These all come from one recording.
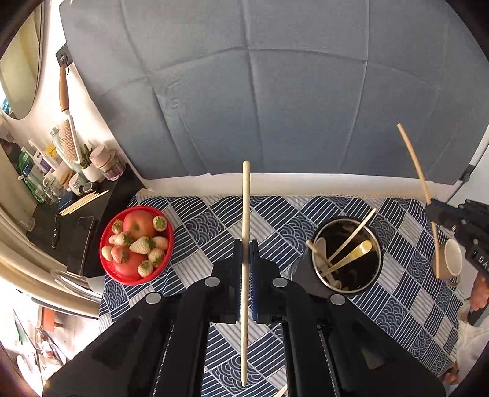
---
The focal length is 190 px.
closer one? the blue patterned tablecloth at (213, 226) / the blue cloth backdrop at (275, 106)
Going with the blue cloth backdrop.

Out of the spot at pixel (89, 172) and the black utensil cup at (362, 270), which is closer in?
the black utensil cup at (362, 270)

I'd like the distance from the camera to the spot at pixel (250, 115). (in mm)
Roughly 341 millimeters from the viewpoint.

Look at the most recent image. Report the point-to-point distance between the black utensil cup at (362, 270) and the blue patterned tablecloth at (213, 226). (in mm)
That's roughly 315 millimeters.

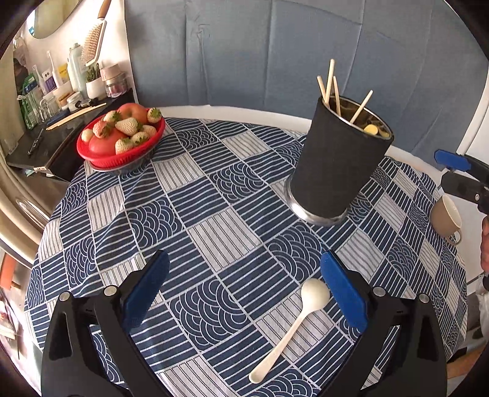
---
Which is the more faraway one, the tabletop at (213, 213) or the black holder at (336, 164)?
That's the tabletop.

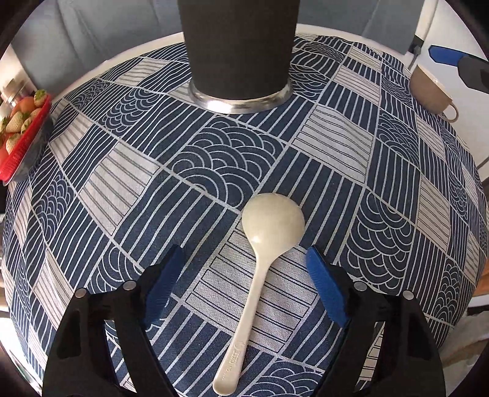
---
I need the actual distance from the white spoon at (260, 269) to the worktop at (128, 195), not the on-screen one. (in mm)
Looks like 119 millimeters.

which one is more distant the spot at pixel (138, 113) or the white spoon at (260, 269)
My answer is the spot at pixel (138, 113).

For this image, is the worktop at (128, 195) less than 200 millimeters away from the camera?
yep

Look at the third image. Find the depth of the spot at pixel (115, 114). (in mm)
Estimated at 176 millimeters.

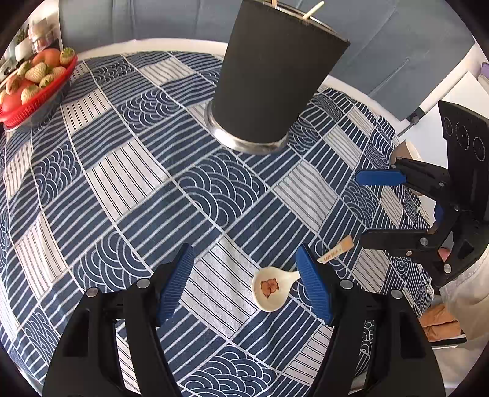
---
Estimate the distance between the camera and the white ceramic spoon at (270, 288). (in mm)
Its depth is about 164 millimeters.

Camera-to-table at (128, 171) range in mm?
That's 168 millimeters.

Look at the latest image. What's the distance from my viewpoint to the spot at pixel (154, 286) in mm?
I'd say 71 millimeters.

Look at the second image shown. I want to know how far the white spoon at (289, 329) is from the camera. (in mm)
The depth is 177 millimeters.

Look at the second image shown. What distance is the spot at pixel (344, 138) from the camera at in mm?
Estimated at 168 millimeters.

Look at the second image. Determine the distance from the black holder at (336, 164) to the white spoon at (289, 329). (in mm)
It comes to 200 millimeters.

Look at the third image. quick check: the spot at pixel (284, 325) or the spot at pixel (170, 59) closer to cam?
Should be the spot at pixel (284, 325).

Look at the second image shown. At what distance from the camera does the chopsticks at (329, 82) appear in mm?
Roughly 166 millimeters.

